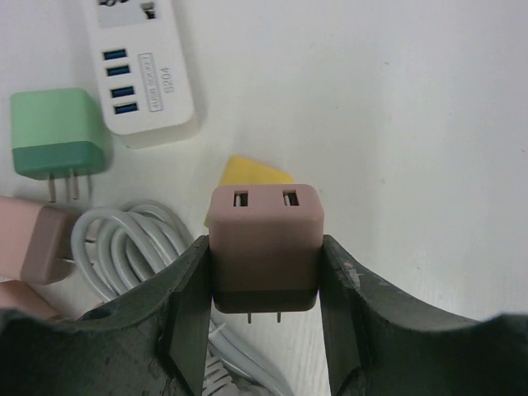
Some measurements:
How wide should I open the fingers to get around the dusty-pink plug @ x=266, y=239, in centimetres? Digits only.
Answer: 3.8
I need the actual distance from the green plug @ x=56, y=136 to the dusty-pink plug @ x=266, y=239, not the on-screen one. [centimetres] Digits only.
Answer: 14.3
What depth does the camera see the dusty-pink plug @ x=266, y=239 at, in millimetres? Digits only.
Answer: 120
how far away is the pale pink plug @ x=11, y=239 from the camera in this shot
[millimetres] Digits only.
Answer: 184
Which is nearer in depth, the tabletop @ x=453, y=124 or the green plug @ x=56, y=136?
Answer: green plug
